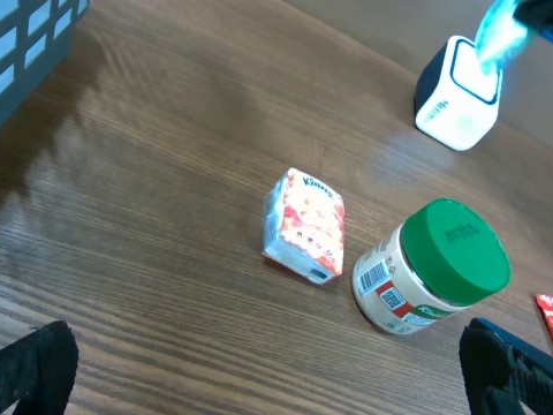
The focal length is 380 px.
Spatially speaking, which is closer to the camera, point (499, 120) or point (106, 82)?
point (106, 82)

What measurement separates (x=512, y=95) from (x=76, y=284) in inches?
26.53

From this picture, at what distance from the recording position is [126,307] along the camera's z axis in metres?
0.206

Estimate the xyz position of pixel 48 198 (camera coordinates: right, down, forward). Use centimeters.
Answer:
(-13.7, -0.5, 22.2)

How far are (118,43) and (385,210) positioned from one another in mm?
288

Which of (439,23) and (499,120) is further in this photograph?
(499,120)

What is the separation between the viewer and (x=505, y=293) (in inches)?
14.22

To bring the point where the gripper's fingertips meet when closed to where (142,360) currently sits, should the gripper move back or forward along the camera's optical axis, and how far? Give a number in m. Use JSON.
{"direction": "forward", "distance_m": 0.099}

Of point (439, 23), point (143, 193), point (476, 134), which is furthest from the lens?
point (439, 23)

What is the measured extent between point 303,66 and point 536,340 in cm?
37.2

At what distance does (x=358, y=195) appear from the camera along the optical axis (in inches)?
13.84

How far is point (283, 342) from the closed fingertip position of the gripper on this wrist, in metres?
0.149

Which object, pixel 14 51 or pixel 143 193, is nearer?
pixel 14 51

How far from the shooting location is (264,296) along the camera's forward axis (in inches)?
9.72

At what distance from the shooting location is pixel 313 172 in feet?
1.123

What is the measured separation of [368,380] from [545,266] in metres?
0.305

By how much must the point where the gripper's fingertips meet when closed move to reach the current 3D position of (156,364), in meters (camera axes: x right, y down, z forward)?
(-0.061, 0.049, 0.101)

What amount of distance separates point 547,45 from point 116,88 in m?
0.591

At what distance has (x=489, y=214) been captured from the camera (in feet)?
1.421

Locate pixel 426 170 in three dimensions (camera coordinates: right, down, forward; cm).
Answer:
(17.3, -4.3, 43.2)

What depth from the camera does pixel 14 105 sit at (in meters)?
0.237

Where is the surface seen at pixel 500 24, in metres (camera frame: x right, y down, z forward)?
(0.239, -0.195, 0.399)

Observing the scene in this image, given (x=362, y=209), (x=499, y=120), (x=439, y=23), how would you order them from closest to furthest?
1. (x=362, y=209)
2. (x=439, y=23)
3. (x=499, y=120)

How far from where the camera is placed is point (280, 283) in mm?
259

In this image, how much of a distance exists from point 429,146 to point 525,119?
0.293 metres

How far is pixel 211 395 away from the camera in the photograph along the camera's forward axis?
19.9 cm

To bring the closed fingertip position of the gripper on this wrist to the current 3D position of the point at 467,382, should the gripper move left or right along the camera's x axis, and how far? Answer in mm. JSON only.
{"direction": "right", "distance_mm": 49}
